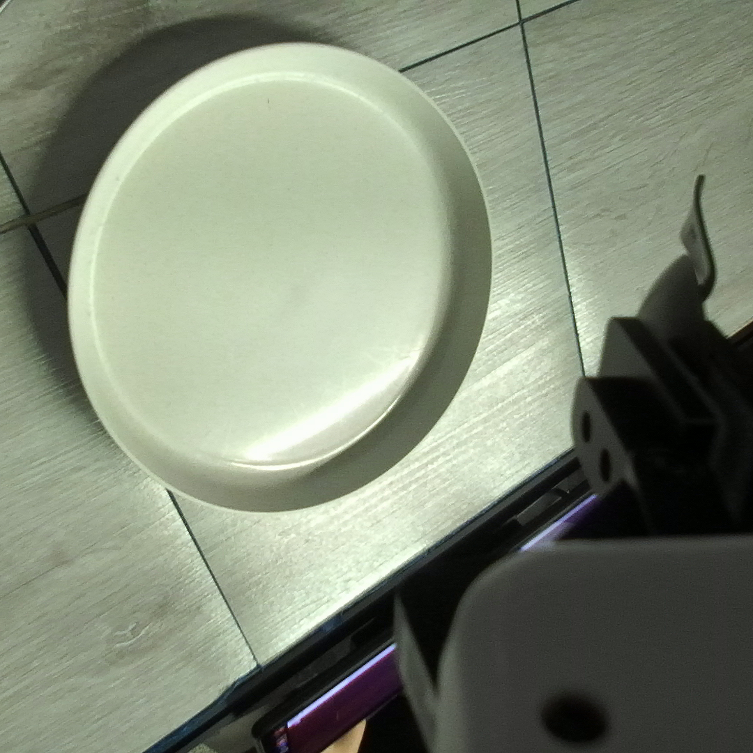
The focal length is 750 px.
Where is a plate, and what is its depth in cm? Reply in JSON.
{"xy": [267, 279], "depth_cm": 41.2}
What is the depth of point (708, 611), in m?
0.073
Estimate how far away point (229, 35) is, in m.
0.368
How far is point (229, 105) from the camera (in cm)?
37.4
